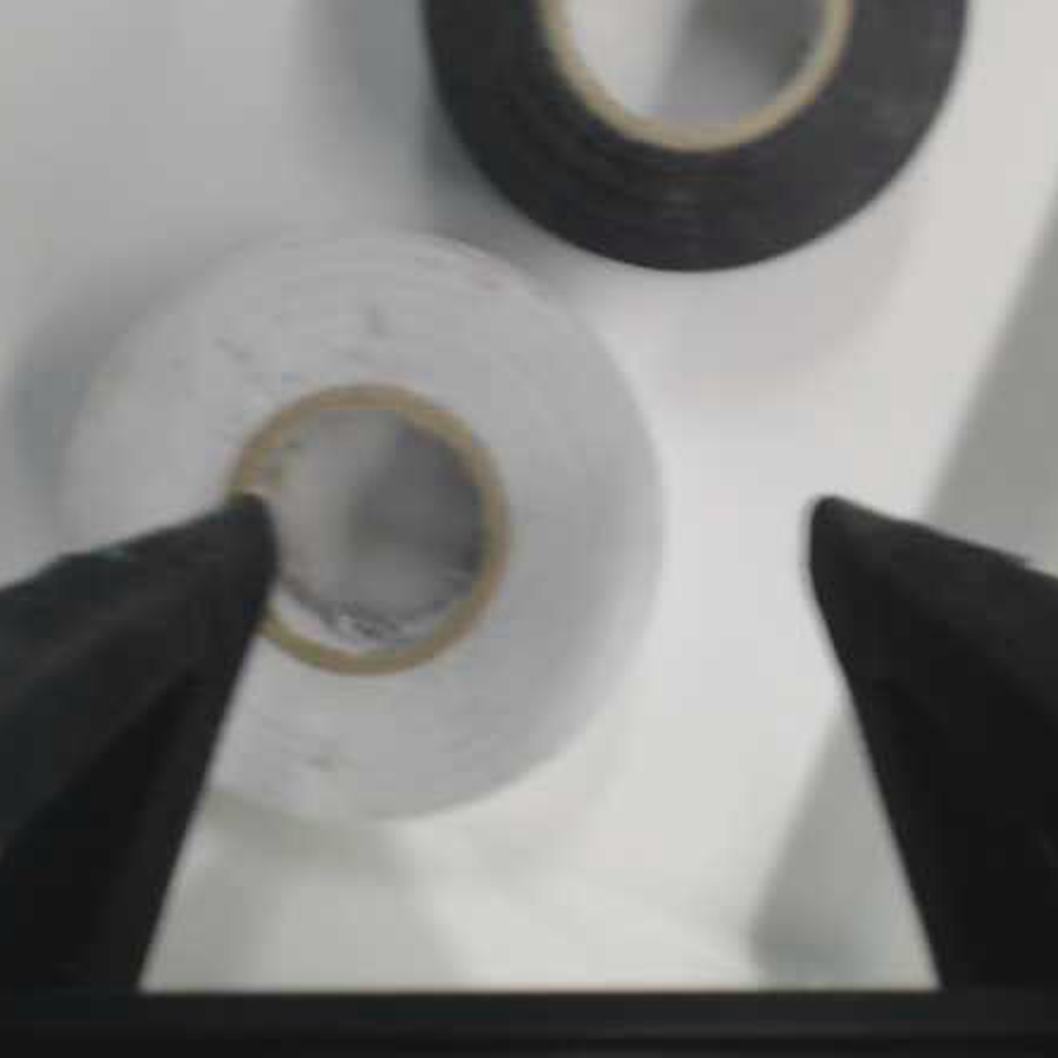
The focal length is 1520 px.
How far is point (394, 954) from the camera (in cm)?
20.7
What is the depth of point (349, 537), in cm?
21.5
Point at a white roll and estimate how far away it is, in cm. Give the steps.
Position in the image: (439, 437)
Opposite edges: (235, 260), (528, 768)
Span in the image = √((528 - 235)² + (768 - 260)²) = 586 px
True span ≈ 7.6 cm
Depth = focal length × true span / span in the image = 1520 × 7.6 / 586 = 19.7 cm
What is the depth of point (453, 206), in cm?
20.9
